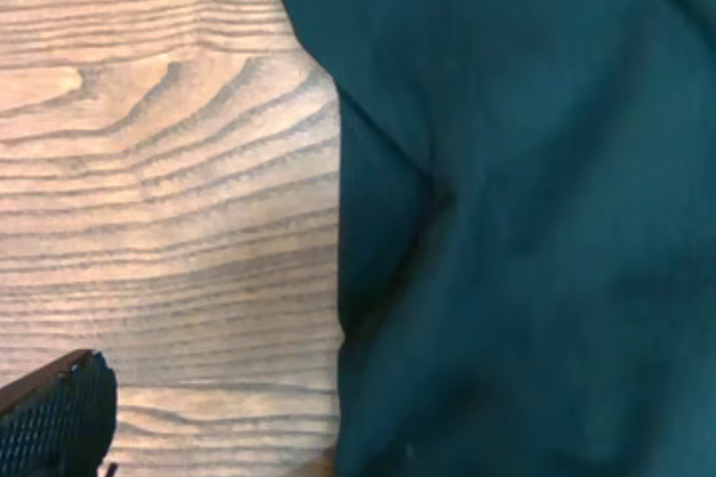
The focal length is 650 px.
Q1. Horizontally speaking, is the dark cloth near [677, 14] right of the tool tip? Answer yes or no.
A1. yes

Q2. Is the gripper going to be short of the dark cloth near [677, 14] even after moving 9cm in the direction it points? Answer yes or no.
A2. yes

